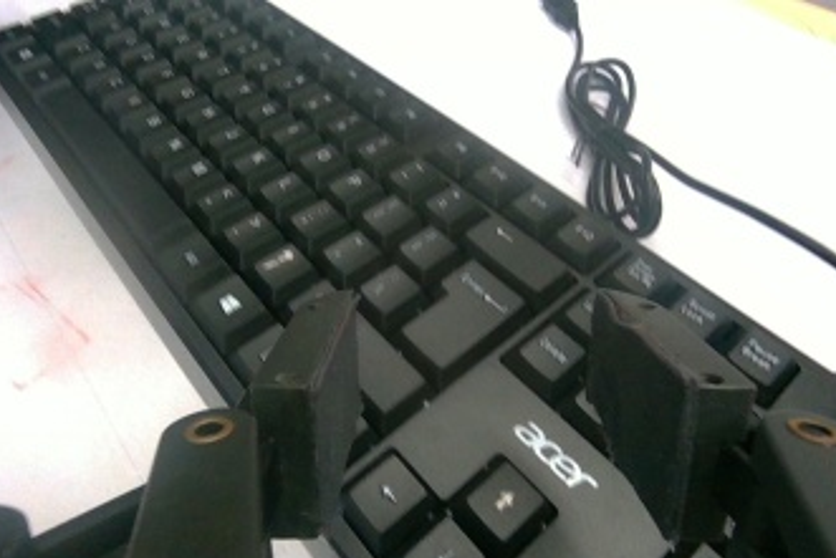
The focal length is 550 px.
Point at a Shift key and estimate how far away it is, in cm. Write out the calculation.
Pixel: (473, 316)
Endpoints: (437, 301), (485, 349)
Size in the image = √((485 - 437)² + (349 - 301)²) = 68 px
Physical size ≈ 2.0 cm
Depth = focal length · physical size / size in the image = 550 · 2.0 / 68 = 16.2 cm
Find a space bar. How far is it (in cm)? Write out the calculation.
Pixel: (152, 218)
Endpoints: (92, 181), (128, 152)
Size in the image = √((128 - 92)² + (181 - 152)²) = 46 px
Physical size ≈ 1.6 cm
Depth = focal length · physical size / size in the image = 550 · 1.6 / 46 = 19.1 cm
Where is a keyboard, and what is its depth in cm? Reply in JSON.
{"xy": [279, 183], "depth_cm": 18.8}
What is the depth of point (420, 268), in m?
0.165
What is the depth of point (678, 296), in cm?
16.1
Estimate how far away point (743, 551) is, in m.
0.069
